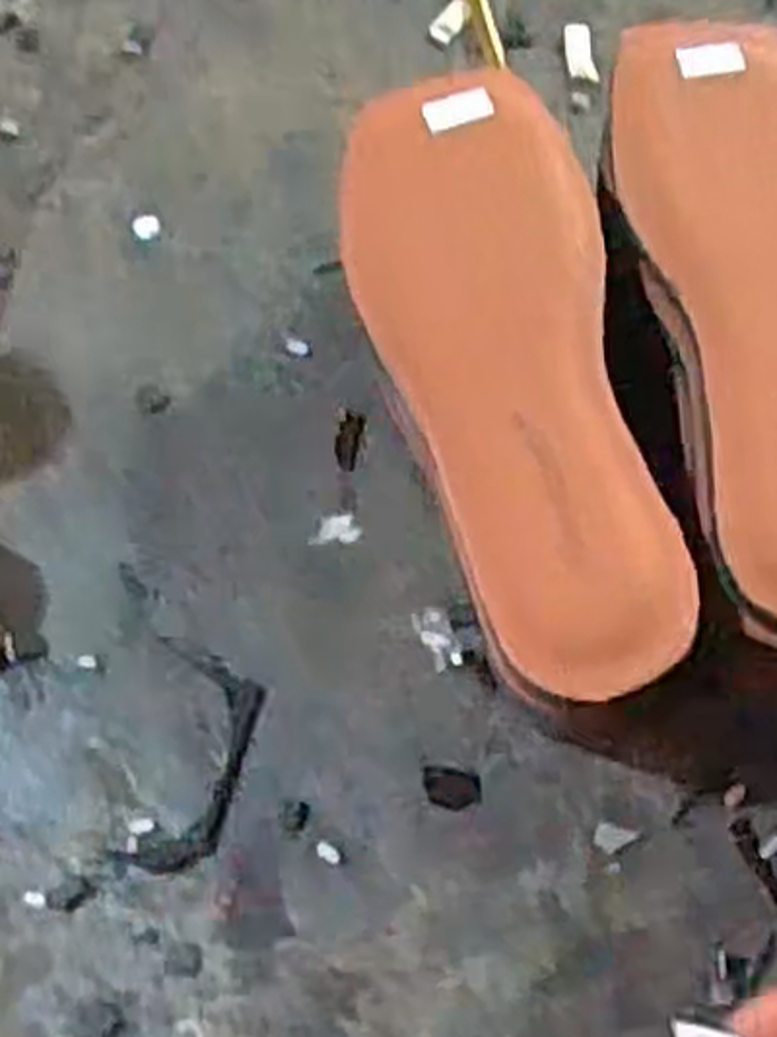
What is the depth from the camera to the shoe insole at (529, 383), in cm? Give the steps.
Edge pixels: (417, 83), (621, 698)
Real span across the line of sight ≈ 21.5 cm
Span in the image = √((621 - 417)² + (698 - 83)²) = 648 px
Focal length ≈ 1350 px
Depth = focal length × real span / span in the image = 1350 × 21.5 / 648 = 44.8 cm
